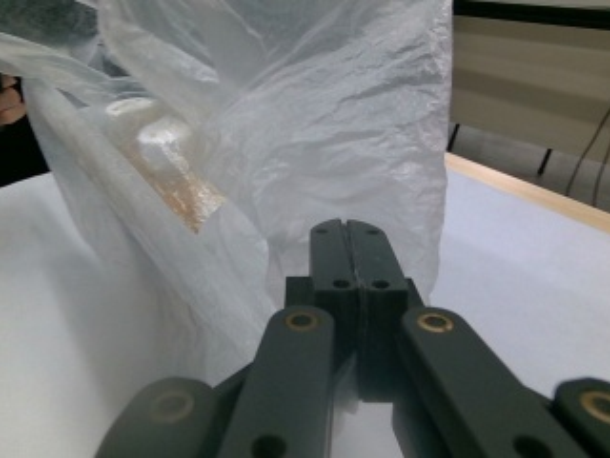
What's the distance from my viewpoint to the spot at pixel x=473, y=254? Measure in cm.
37.1 cm.
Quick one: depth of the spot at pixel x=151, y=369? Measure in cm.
29.5 cm.
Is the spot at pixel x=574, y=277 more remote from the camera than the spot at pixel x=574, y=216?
No.
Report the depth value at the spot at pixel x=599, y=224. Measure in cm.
41.8 cm.
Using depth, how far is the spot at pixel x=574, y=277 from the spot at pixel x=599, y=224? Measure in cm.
12.0 cm.
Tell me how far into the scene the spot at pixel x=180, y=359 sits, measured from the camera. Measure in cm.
30.0 cm.
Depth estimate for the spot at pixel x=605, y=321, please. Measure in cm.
30.2 cm.
